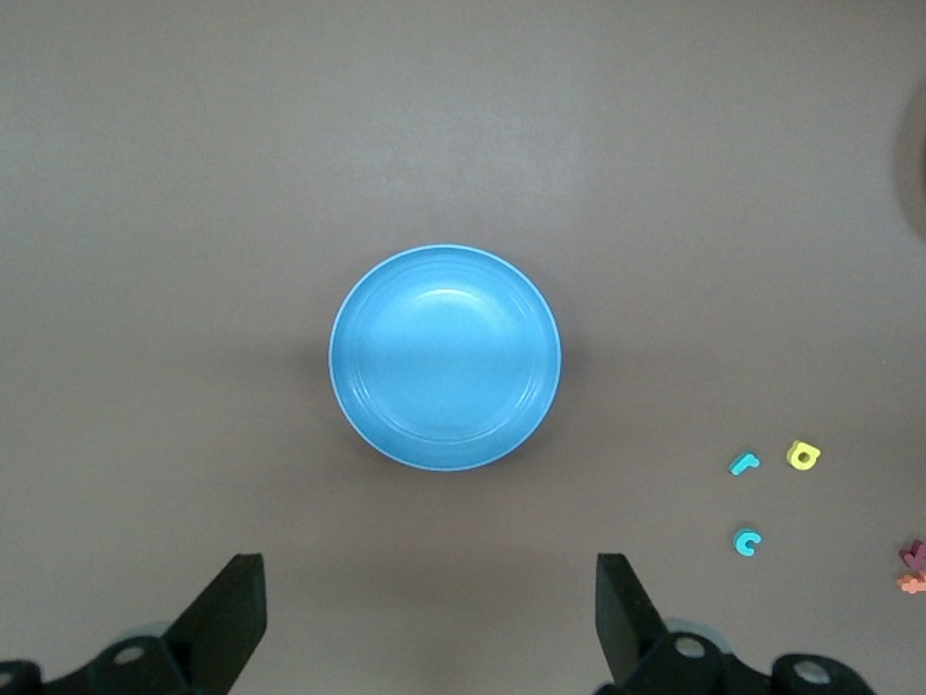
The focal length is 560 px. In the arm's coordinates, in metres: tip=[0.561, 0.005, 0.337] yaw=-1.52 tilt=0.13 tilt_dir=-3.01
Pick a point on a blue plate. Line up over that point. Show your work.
Blue plate: at (444, 351)
Where the gripper would land: (451, 340)
Error right in the image: about -0.006 m
Error up in the image: about -0.009 m
Image right, in the arm's axes = (cos(yaw), sin(yaw)) = (cos(-1.52), sin(-1.52)) = (0.051, -0.999)
Image up, in the arm's axes = (-sin(yaw), cos(yaw)) = (0.999, 0.051)
Move = error right * image right + error up * image up = -0.006 * (0.051, -0.999) + (-0.009) * (0.999, 0.051) = (-0.009, 0.006) m
New position = tip + move = (0.561, 0.005) + (-0.009, 0.006) = (0.552, 0.011) m
Length of the move = sqrt((-0.009)^2 + 0.006^2) = 0.011 m
Lined up already (within 0.02 m)? 0.011 < 0.02, so yes
